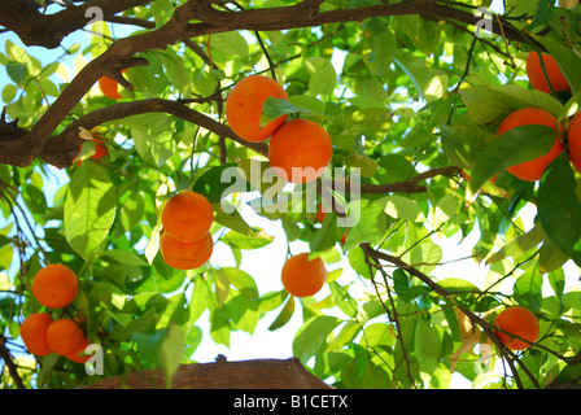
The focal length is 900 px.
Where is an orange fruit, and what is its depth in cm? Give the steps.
Position in the image: (525, 119)
Edges: (529, 106), (536, 179)
Apparent span = √((536 - 529)² + (179 - 106)²) = 73 px
True span ≈ 7.4 cm
Depth = focal length · true span / apparent span = 900 · 7.4 / 73 = 91.2 cm
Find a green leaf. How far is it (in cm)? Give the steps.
Position in the image: (505, 103)
Edges: (464, 103), (558, 101)
Apparent span = √((558 - 464)² + (103 - 101)²) = 94 px
True span ≈ 9.7 cm
Depth = focal length · true span / apparent span = 900 · 9.7 / 94 = 92.9 cm
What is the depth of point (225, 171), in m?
1.168
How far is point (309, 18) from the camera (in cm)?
105.5
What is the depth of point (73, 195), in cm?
137.9
